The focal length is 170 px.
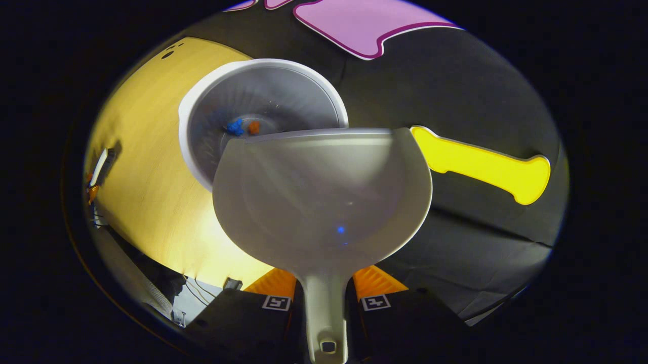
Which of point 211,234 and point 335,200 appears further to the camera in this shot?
point 211,234

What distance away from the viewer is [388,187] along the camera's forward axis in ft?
0.535

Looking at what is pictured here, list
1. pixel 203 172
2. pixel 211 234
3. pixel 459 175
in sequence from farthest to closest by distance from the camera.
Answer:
pixel 211 234
pixel 459 175
pixel 203 172

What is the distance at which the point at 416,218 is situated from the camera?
0.119m

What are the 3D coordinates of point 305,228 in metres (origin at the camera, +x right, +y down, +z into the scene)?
(-0.020, 0.048, 0.157)

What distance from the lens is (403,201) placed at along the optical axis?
0.149m

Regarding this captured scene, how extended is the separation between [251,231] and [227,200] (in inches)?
1.68

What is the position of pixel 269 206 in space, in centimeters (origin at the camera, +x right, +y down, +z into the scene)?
(-5.9, 2.5, 16.3)

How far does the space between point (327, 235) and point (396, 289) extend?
9.1 cm

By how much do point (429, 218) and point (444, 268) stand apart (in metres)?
0.254

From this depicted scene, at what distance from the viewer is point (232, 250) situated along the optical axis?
40.5 cm

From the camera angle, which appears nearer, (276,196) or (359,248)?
(359,248)

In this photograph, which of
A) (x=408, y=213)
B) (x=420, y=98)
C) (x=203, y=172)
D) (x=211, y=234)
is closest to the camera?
(x=408, y=213)

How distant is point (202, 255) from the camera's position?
13.60 inches

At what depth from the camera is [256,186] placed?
0.549ft

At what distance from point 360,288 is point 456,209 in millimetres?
511

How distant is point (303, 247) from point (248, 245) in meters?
0.052

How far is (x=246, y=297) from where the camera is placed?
0.061m

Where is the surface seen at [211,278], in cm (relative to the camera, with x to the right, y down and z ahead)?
(-38.2, 35.7, 35.6)

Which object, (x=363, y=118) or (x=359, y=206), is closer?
(x=359, y=206)

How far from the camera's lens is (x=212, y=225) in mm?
367

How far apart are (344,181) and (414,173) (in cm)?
7.5

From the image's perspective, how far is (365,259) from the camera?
0.113m
